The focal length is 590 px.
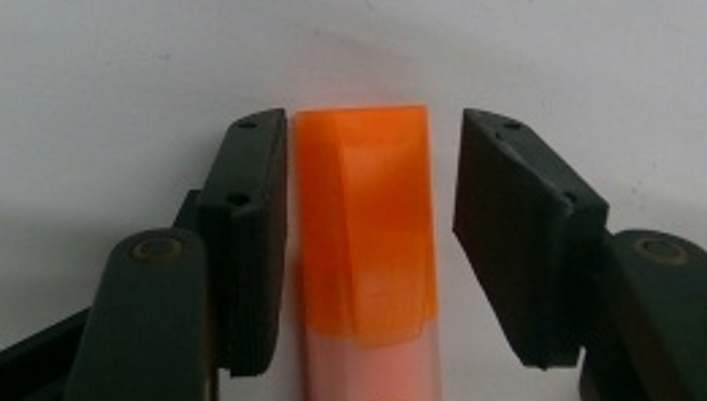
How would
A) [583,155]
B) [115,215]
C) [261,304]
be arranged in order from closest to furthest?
[261,304] → [115,215] → [583,155]

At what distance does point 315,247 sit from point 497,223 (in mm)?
32

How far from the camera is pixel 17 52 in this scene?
91 mm

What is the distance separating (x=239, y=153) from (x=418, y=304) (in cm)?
4.5

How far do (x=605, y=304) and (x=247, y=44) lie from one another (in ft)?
0.23

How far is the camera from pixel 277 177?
87mm

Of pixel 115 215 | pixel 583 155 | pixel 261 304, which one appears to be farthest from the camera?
pixel 583 155

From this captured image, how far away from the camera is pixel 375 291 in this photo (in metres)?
0.10

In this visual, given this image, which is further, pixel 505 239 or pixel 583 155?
pixel 583 155

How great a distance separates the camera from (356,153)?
101mm

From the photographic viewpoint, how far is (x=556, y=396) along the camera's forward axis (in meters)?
0.14

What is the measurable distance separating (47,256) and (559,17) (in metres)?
0.11

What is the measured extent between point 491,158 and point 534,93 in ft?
0.15

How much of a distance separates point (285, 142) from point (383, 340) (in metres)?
0.04

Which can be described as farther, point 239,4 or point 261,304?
point 239,4

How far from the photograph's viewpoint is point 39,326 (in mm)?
97

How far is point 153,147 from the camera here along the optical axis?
0.10 meters

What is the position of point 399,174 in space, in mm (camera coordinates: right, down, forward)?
(8, -5, 103)

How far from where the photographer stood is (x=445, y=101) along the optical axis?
0.12m

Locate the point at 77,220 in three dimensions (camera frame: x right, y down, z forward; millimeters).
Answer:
(-46, 3, 97)

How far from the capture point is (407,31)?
116mm

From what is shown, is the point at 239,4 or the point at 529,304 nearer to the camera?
the point at 529,304

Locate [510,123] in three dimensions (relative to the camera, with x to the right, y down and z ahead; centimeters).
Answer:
(2.5, -1.2, 9.4)
